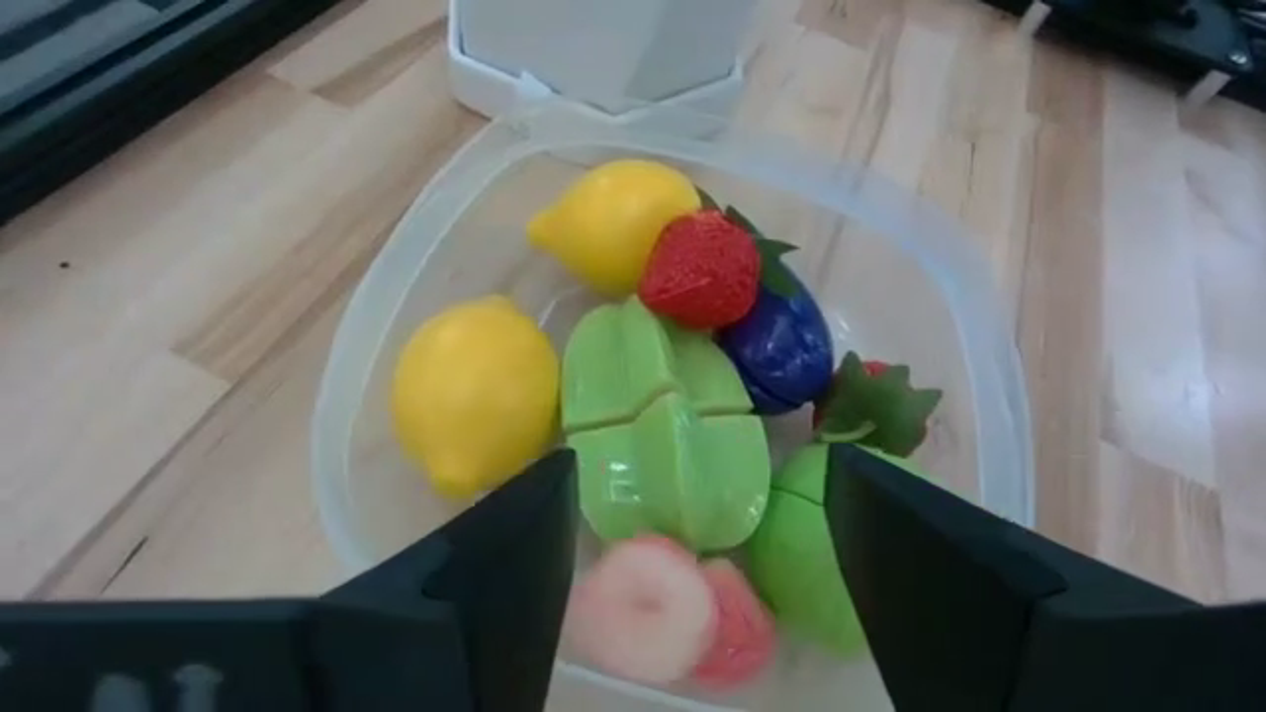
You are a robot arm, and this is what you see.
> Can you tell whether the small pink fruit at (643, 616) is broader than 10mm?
Yes.
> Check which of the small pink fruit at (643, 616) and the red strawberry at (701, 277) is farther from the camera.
The red strawberry.
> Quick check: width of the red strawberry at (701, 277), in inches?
1.2in.
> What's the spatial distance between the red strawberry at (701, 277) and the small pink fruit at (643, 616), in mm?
81mm.
